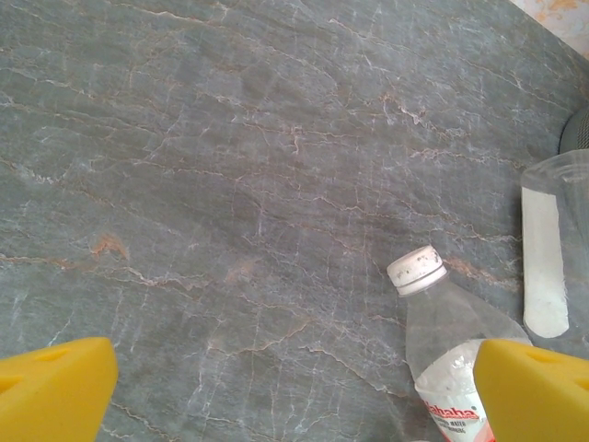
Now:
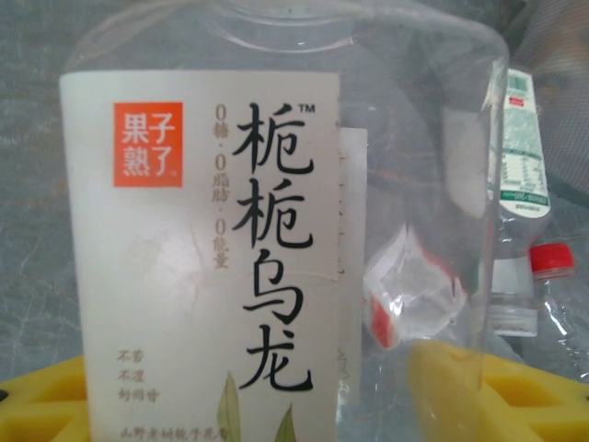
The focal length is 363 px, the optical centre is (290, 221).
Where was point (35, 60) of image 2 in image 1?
[82, 78]
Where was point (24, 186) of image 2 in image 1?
[58, 239]
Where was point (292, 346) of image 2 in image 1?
moved
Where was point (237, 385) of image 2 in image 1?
moved
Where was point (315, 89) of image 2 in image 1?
moved
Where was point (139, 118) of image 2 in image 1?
moved
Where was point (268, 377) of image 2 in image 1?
moved
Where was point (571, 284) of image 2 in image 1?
out of view
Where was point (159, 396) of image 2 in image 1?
moved
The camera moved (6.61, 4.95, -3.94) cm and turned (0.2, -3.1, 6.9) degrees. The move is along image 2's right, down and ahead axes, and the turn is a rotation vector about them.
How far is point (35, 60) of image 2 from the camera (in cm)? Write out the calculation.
Match in image 1: (82, 78)
Lens distortion: small
Without the rotation = (82, 78) rotated by (-0.2, 3.1, -6.9) degrees = (93, 108)
Shift in x = 93 − 35 = 58 px
Pixels from centre = 93 − 290 = -197 px
Depth = (focal length × move right − pixels from centre × move ahead) ÷ shift = (363 × 6.61 − (-197) × (-3.94)) ÷ 58 = (2399.43 − 776.18) ÷ 58 = 1623.25 ÷ 58 = 28.0 cm
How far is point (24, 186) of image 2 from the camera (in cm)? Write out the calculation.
Match in image 1: (58, 239)
Lens distortion: small
Without the rotation = (58, 239) rotated by (-0.2, 3.1, -6.9) degrees = (88, 265)
Shift in y = 265 − 186 = 79 px
Pixels from centre = 265 − 221 = 44 px
Depth = (focal length × move down − pixels from centre × move ahead) ÷ shift = (363 × 4.95 − 44 × (-3.94)) ÷ 79 = (1796.85 − (-173.36)) ÷ 79 = 1970.21 ÷ 79 = 24.9 cm
